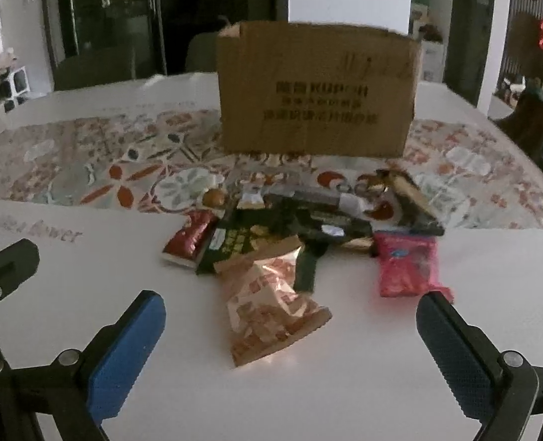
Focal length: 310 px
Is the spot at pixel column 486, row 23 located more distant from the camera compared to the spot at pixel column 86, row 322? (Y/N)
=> Y
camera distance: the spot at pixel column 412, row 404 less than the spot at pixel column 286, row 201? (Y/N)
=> Y
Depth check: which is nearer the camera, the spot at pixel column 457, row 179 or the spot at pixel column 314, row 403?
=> The spot at pixel column 314, row 403 is in front.
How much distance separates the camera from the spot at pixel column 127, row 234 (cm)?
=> Looks like 27.8 cm.
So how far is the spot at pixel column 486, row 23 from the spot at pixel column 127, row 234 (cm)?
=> It comes to 344.3 cm.
